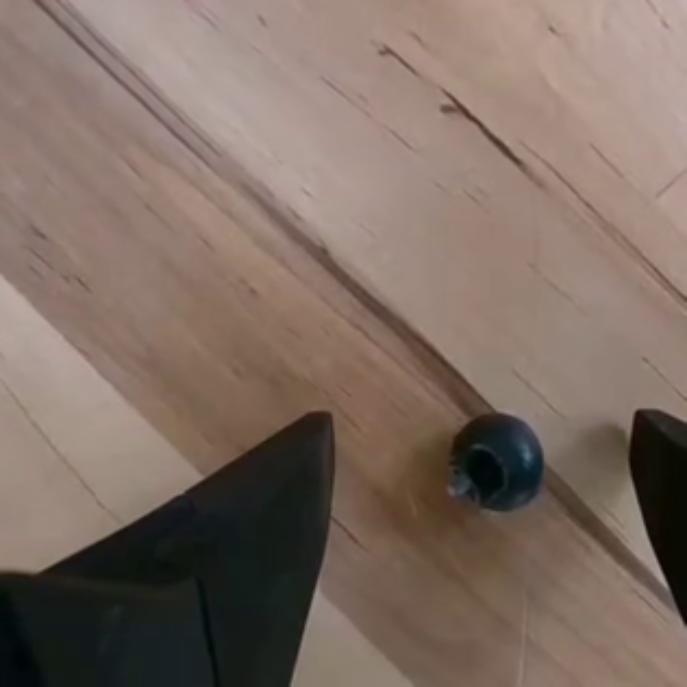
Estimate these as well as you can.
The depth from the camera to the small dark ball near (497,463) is 4 inches.
